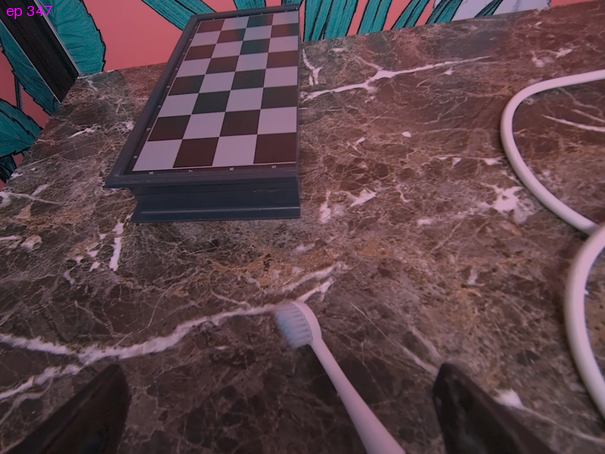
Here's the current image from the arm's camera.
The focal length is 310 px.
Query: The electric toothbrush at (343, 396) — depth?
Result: about 14.4 cm
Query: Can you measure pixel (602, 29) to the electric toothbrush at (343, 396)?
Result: about 40.9 cm
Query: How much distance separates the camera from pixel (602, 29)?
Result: about 31.5 cm
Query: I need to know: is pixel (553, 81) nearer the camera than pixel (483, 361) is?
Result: nope
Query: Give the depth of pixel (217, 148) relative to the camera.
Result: about 20.4 cm
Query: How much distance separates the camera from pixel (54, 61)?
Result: about 35.0 cm
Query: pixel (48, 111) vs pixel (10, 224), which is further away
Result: pixel (48, 111)
